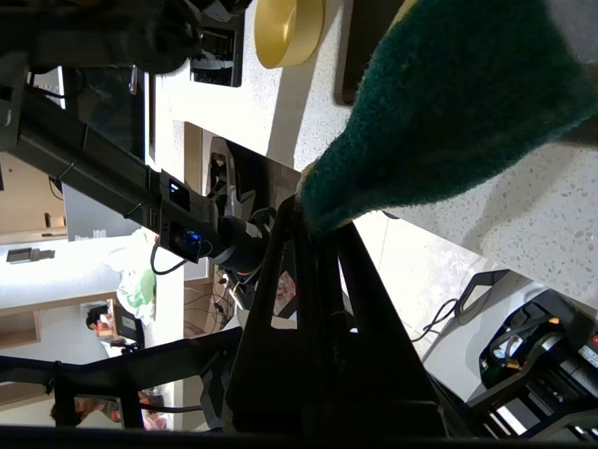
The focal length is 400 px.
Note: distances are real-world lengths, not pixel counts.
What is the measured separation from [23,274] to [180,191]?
10.164ft

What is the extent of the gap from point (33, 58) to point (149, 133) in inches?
45.13

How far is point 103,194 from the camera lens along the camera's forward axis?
453 millimetres

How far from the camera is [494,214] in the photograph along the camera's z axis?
32.9 cm

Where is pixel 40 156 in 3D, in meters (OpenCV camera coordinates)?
(-0.257, -0.067, 0.381)

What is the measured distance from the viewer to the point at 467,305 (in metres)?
1.105

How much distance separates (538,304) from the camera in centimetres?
94.3

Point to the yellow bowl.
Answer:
(288, 28)

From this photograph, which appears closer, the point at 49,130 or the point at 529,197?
the point at 529,197

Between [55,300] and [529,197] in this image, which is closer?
[529,197]

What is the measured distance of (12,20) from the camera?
0.995 feet

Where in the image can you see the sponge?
[446, 106]

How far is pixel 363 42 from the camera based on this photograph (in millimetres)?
496

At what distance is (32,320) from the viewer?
4553 mm

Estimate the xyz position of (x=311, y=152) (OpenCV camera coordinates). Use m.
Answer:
(0.016, -0.099, 0.554)

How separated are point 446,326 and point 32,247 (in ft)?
10.385

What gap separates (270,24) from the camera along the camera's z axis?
58.8 cm

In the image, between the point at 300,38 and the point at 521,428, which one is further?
the point at 521,428

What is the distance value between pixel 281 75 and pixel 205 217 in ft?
0.797
